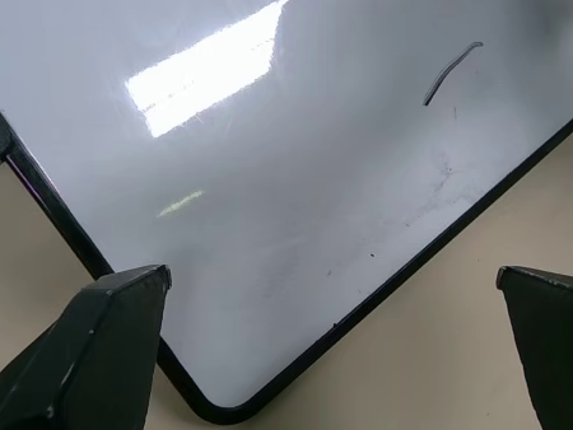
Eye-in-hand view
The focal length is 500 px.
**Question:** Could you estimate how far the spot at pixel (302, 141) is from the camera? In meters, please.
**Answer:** about 0.153 m

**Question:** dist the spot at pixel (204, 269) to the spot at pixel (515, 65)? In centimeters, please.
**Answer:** about 14.1 cm

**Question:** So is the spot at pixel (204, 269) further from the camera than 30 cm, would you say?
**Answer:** no

